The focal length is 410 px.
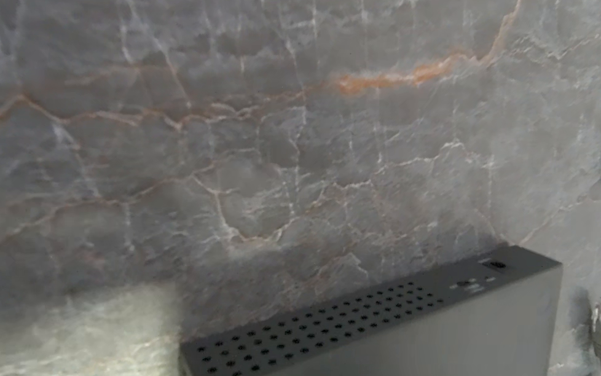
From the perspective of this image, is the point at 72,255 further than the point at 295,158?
No

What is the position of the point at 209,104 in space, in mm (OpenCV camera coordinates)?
(-24, -21, 114)

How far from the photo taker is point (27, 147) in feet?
0.317

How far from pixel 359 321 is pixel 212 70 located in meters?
0.084

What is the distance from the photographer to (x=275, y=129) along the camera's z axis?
0.124 metres

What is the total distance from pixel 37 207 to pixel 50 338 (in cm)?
3.1

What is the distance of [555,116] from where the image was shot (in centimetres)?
19.5

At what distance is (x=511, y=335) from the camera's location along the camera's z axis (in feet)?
0.542

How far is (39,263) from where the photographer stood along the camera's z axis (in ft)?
0.336

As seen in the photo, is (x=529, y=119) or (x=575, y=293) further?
(x=575, y=293)

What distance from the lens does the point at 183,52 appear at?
0.108 m

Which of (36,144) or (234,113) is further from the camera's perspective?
(234,113)

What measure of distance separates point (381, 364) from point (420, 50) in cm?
10.0

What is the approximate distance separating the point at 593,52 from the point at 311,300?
0.187 meters

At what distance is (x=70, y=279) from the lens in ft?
0.350

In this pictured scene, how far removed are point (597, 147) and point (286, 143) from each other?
0.194m

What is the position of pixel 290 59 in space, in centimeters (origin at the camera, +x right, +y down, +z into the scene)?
(-0.2, -3.6, 12.2)

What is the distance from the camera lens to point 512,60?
17.1 centimetres

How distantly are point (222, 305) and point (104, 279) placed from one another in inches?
1.33

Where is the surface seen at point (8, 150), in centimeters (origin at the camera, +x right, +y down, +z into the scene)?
(-6.3, -0.8, 9.5)

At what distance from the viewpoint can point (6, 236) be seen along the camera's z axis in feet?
0.323

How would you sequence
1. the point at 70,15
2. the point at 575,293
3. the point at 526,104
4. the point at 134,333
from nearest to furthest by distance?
the point at 70,15 → the point at 134,333 → the point at 526,104 → the point at 575,293

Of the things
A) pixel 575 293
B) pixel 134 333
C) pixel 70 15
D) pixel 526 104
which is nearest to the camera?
pixel 70 15
